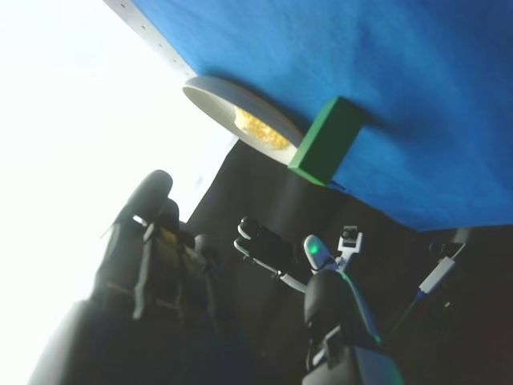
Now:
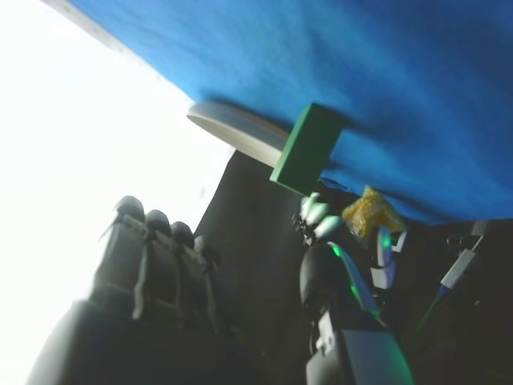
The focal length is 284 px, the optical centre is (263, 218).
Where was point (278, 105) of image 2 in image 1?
[300, 96]
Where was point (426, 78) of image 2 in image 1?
[465, 80]
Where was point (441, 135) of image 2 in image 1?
[460, 139]
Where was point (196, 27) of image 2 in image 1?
[239, 8]
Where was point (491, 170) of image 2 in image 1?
[500, 176]
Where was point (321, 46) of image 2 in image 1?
[369, 41]
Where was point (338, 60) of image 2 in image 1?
[381, 56]
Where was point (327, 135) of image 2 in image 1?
[348, 130]
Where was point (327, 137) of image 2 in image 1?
[348, 132]
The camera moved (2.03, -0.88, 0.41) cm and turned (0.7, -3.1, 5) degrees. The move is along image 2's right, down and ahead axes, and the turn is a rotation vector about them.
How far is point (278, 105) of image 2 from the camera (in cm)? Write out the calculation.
Same point in image 1: (300, 96)
Lens distortion: small
Corrected for the turn = (300, 96) rotated by (-0.7, 3.1, -5) degrees = (305, 96)
Parallax in x = 305 - 278 = 27 px
Pixels from centre = 305 - 263 = 42 px
Depth = (focal length * move right - pixels from centre * move ahead) / parallax = (284 * 2.03 - 42 * 0.41) / 27 = (576.52 - 17.22) / 27 = 559.3 / 27 = 20.7 cm
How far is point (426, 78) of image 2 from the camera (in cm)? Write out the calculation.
Same point in image 1: (465, 80)
Lens distortion: too large to triangulate
Depth by eye ~ 9.4 cm
